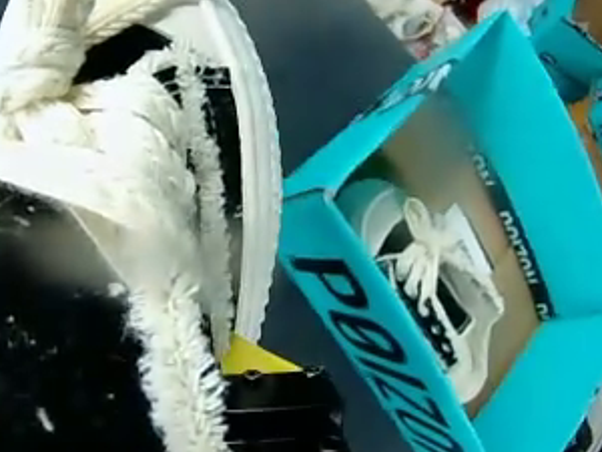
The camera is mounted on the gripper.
Query: Which sits closer to the camera, the spot at pixel (x=424, y=234) or the spot at pixel (x=346, y=286), in this frame?
Result: The spot at pixel (x=346, y=286).
Query: Which sits closer to the camera, the spot at pixel (x=468, y=394) or the spot at pixel (x=482, y=141), in this frame?
Result: The spot at pixel (x=468, y=394).
Query: Which sits closer to the camera, the spot at pixel (x=360, y=254) or the spot at pixel (x=440, y=201), in this frame?
Result: The spot at pixel (x=360, y=254).
Query: The spot at pixel (x=312, y=217): more than 0.2 m from the lens or not? Write 1 for yes and 0 for no.
Result: 1
Query: What's the length of the vector from the spot at pixel (x=346, y=286) to the spot at pixel (x=468, y=394)? I need it in meters.
Result: 0.215 m.
